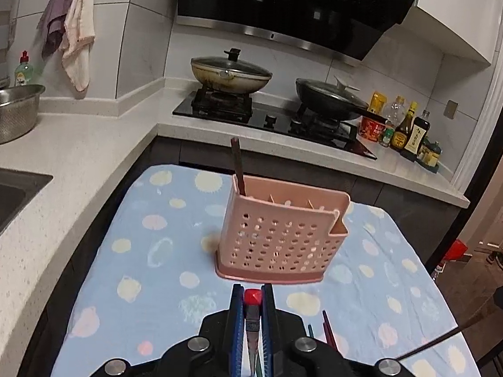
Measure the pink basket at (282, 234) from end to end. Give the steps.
Actual size ≈ 15.7 cm
Endpoints: (275, 283), (292, 182)
Size in the image = √((292 − 275)² + (283 − 182)²) = 102 px
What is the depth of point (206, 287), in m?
0.377
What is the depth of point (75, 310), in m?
0.282
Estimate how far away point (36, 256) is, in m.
0.261
